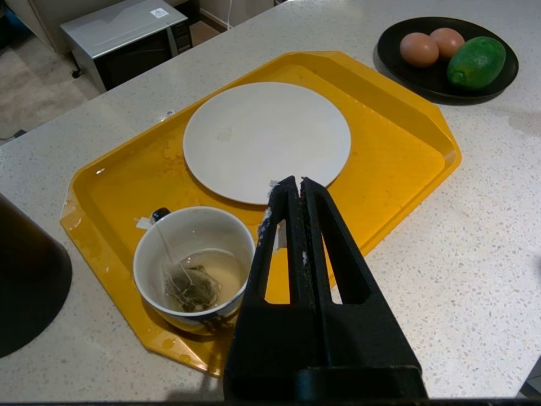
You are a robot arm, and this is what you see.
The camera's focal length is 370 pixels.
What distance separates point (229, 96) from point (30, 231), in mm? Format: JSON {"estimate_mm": 291}
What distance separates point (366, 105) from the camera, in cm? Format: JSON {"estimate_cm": 51.5}
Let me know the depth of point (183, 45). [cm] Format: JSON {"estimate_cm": 183.0}
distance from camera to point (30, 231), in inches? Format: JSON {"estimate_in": 12.6}
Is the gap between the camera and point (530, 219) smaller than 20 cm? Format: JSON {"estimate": false}
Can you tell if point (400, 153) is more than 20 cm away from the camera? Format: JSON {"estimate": true}
